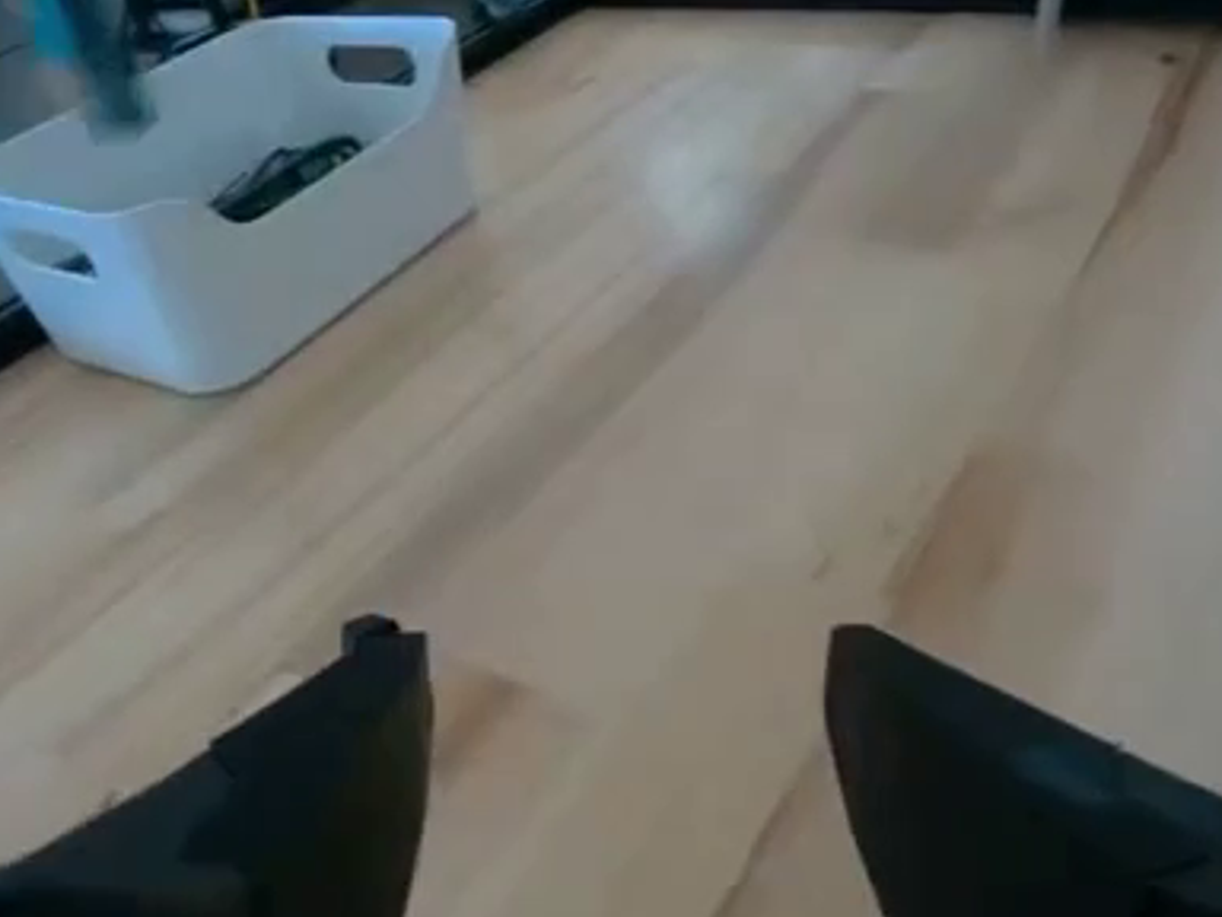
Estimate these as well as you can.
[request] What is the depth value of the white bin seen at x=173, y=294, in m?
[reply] 0.377
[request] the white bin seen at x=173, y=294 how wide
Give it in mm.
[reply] 204
